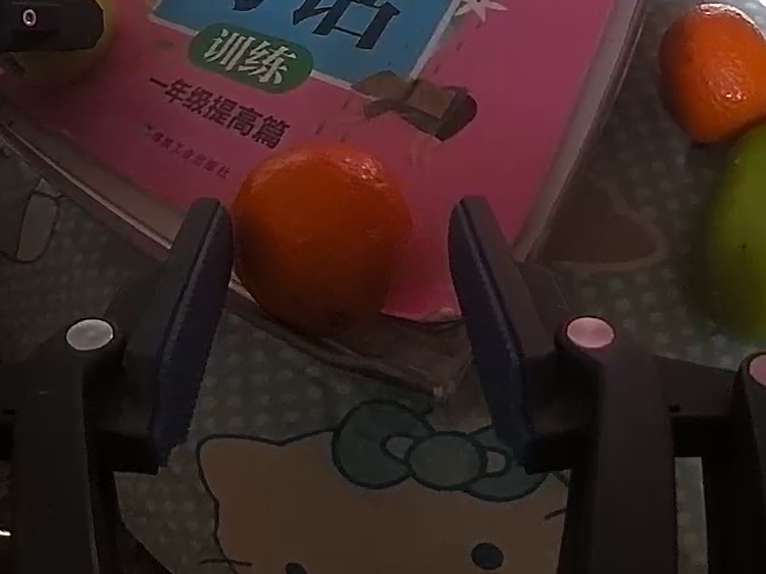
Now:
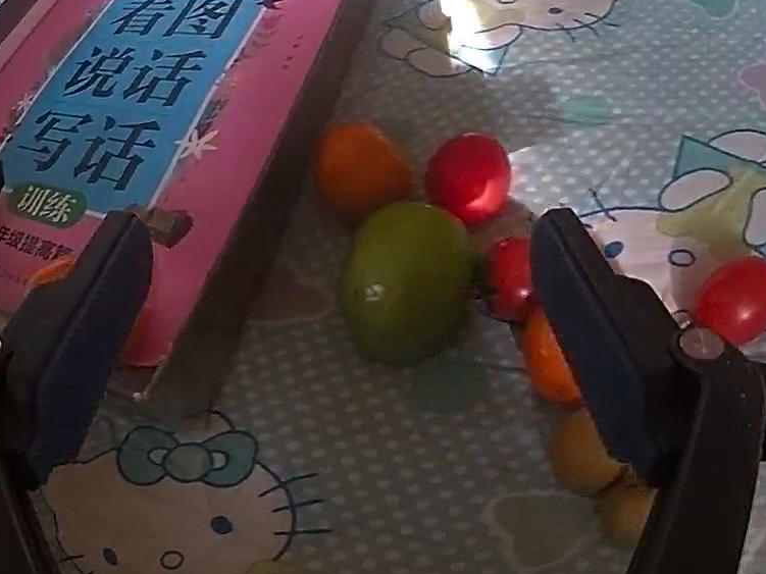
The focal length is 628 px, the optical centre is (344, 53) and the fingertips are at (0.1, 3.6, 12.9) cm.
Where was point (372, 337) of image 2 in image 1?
[757, 305]
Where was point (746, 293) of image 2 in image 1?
out of view
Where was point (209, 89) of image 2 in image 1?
out of view
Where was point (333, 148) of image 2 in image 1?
[705, 33]
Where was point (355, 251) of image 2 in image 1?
[730, 182]
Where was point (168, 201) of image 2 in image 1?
[440, 72]
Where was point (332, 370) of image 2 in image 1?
[662, 343]
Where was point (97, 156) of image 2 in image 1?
out of view
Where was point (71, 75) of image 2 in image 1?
out of view
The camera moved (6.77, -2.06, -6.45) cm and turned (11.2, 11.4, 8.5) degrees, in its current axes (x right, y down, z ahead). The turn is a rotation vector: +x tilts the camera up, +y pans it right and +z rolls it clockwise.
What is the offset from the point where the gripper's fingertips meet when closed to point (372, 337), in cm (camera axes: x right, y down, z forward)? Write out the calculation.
Same point in image 1: (757, 305)
Lens distortion: too large to triangulate
Depth ≈ 17.7 cm
Right of the camera ≈ 0.8 cm
Down from the camera ≈ 8.7 cm
Offset = (right, down, depth) - fingertips = (0.8, 8.7, 17.7) - (0.1, 3.6, 12.9) = (0.7, 5.1, 4.8) cm
Is that point where the fingertips would close? no
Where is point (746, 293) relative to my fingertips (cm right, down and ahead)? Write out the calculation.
Same point in image 1: out of view, so can't triangulate
Depth ≈ 15.3 cm
Right of the camera ≈ 12.3 cm
Down from the camera ≈ 7.3 cm
Offset = (right, down, depth) - fingertips = (12.3, 7.3, 15.3) - (0.1, 3.6, 12.9) = (12.2, 3.7, 2.4) cm
Is that point where the fingertips would close? no
